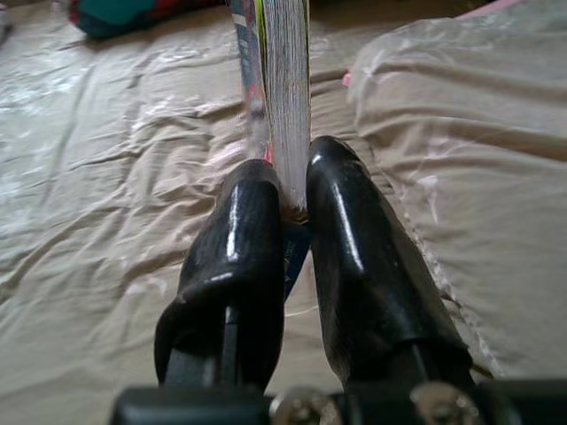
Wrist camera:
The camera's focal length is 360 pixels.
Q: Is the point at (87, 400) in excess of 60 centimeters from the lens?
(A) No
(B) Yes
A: A
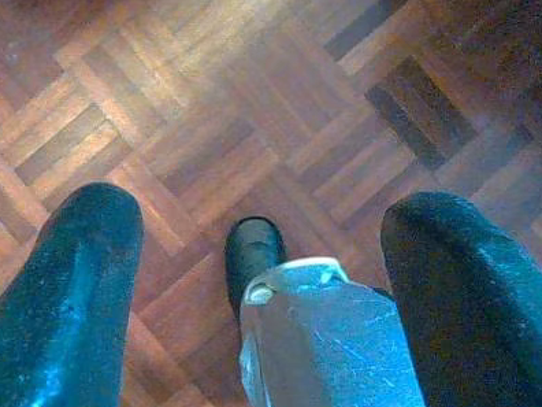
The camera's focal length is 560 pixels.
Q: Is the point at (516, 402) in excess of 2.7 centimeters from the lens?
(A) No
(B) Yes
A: B
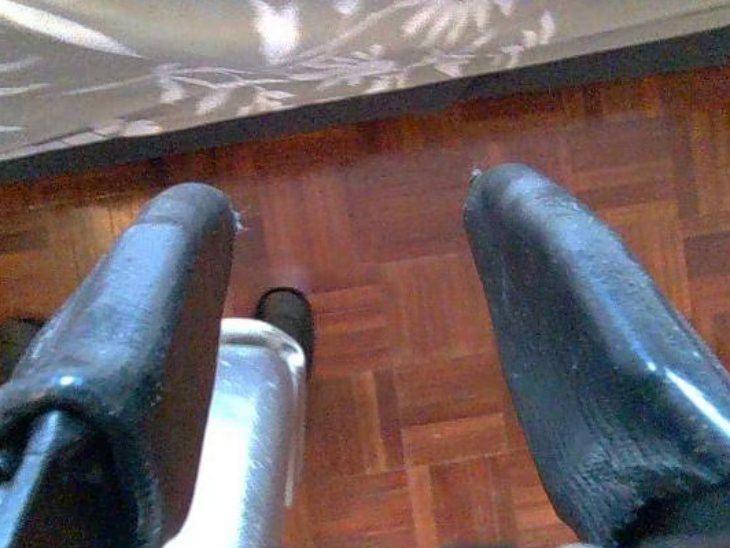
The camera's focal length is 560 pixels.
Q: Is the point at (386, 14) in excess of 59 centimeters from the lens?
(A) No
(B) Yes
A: A
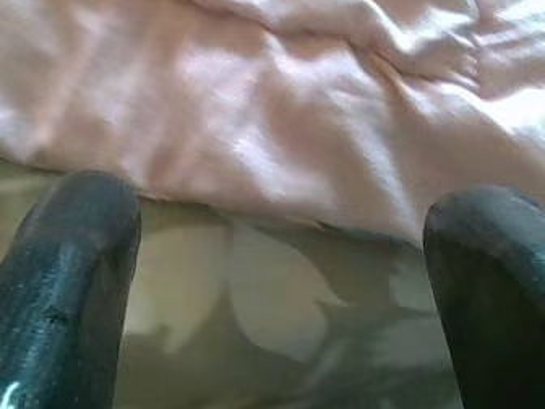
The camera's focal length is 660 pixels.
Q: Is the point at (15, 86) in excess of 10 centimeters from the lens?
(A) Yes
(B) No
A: A
